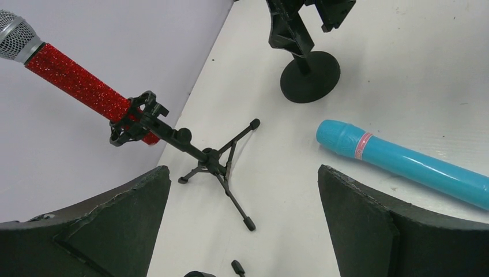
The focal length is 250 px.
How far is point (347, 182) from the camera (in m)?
0.111
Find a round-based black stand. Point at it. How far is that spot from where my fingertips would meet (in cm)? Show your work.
Where the fingertips would meet: at (245, 172), depth ~ 14.9 cm
Round-based black stand: at (309, 78), depth ~ 43.7 cm
Ahead = object depth - fingertip depth = 43.7 - 14.9 = 28.8 cm
Right of the fingertips ~ 11.1 cm
Down from the fingertips ~ -12.9 cm
Total distance = sqrt(ahead**2 + right**2 + down**2) = sqrt(28.8**2 + 11.1**2 + (-12.9)**2) = 33.5 cm
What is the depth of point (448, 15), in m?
0.375
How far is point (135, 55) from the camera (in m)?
0.532
